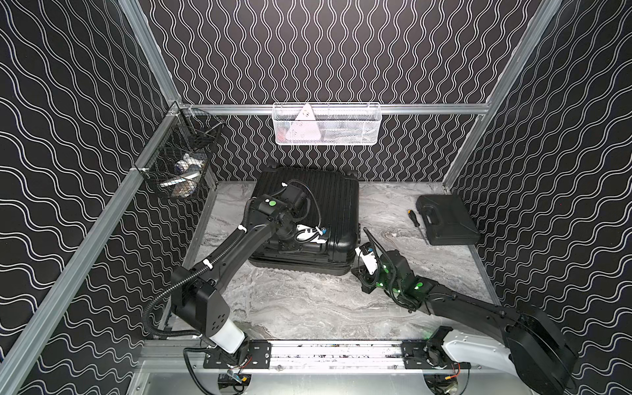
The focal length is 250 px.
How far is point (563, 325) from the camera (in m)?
0.65
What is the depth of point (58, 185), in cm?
107.9
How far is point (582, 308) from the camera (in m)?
0.60
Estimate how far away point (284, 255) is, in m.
0.81
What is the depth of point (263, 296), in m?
0.88
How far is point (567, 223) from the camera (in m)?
0.64
